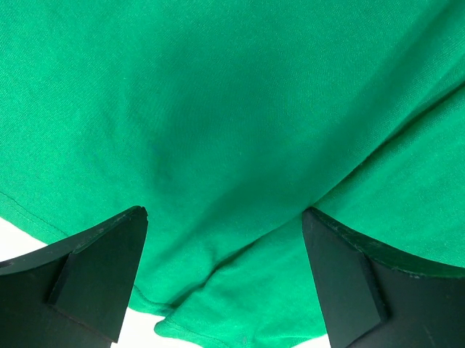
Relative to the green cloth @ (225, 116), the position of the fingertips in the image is lower.
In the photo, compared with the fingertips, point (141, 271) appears lower.
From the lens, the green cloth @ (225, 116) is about 5.2 in away.
